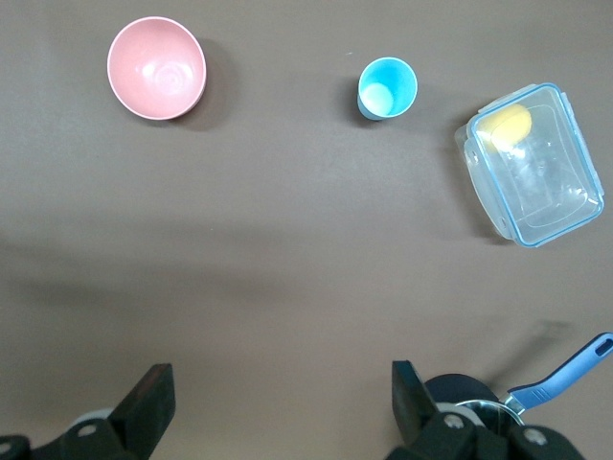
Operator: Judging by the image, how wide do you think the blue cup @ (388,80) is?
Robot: ~8.5 cm.
